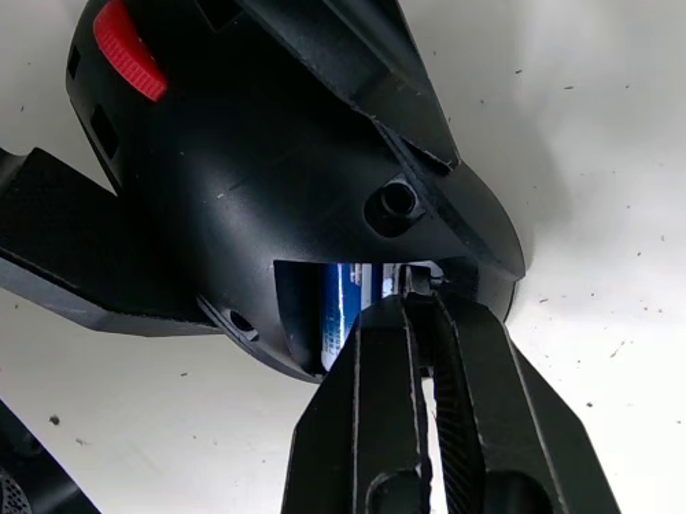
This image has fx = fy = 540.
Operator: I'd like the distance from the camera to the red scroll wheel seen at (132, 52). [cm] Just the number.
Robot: 9.0
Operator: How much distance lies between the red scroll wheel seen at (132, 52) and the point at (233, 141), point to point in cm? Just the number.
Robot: 2.4
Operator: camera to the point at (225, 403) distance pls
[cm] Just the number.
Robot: 15.6
